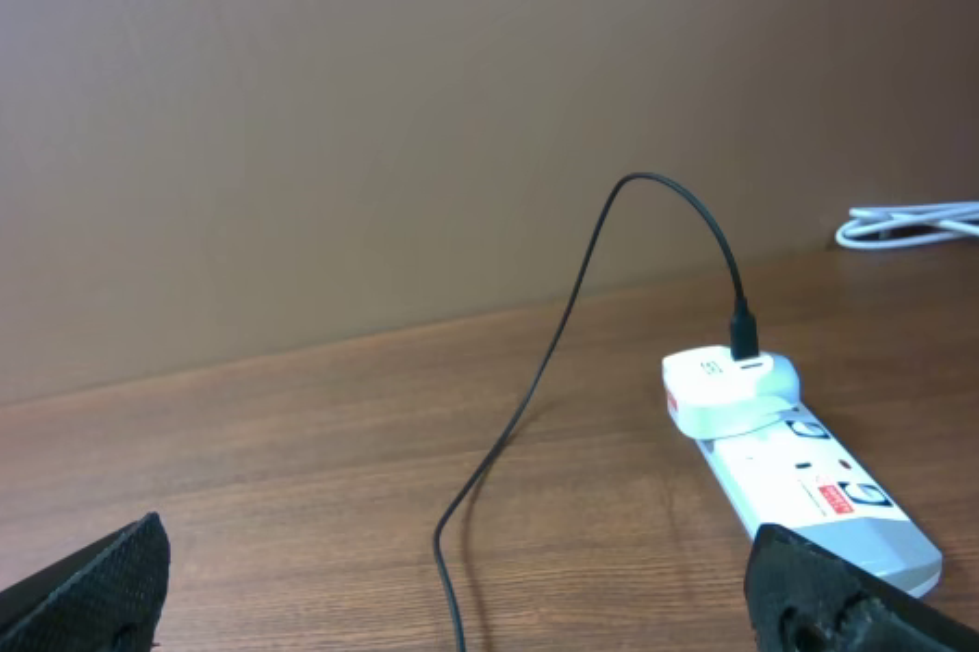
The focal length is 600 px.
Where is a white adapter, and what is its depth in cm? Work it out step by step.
Position in the image: (729, 395)
Edges: (723, 347), (741, 432)
Span in the image = sqrt((741 - 723)^2 + (432 - 347)^2) = 87 px
True span: about 5.1 cm
Depth = focal length * true span / span in the image = 600 * 5.1 / 87 = 35.2 cm
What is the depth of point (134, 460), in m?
0.526
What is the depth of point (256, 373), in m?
0.630
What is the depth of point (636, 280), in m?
0.612
